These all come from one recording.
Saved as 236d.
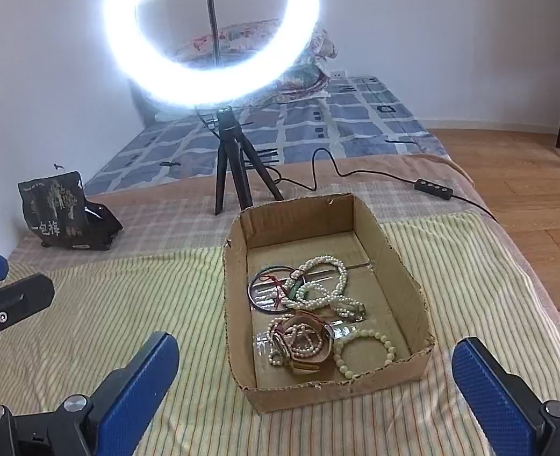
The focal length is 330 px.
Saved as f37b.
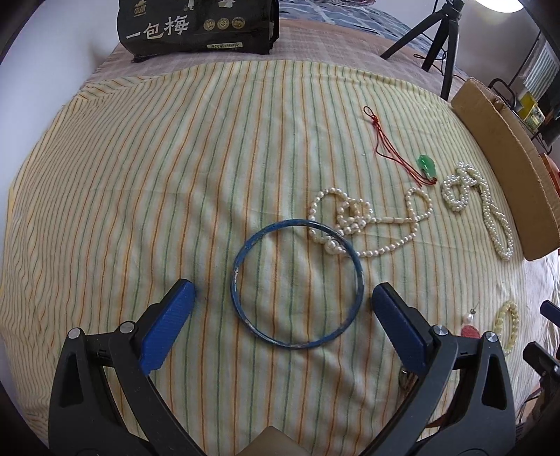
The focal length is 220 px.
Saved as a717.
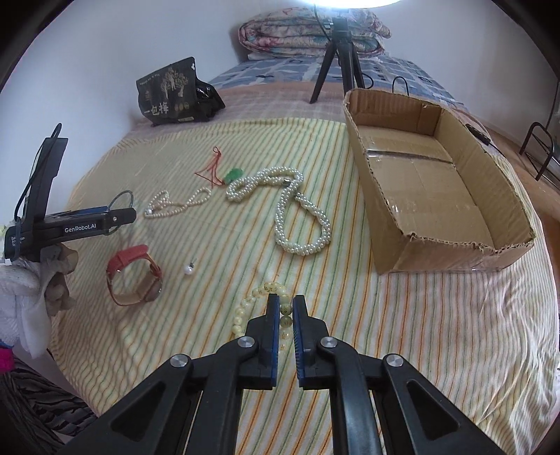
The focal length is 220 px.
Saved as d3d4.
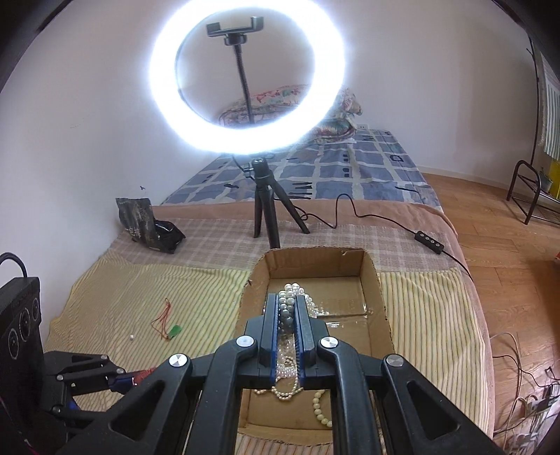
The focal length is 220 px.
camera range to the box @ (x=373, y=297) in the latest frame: 26.7cm
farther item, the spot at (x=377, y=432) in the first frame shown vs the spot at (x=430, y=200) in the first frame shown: The spot at (x=430, y=200) in the first frame shown
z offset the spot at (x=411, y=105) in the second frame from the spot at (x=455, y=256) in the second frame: 6.8cm
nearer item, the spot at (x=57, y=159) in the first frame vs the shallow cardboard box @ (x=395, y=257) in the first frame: The shallow cardboard box @ (x=395, y=257) in the first frame
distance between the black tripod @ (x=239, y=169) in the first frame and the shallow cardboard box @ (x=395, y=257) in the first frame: 25.1cm
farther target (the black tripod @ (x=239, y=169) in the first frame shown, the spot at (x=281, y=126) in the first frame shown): The spot at (x=281, y=126) in the first frame shown
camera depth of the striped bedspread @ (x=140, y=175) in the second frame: 12.5cm
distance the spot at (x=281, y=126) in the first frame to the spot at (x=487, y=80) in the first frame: 134.8cm
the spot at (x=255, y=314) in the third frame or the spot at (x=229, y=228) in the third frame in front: The spot at (x=255, y=314) in the third frame
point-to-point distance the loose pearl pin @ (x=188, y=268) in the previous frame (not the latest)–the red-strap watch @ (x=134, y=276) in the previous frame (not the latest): 8.1cm
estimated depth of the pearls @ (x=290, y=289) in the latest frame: 12.7cm
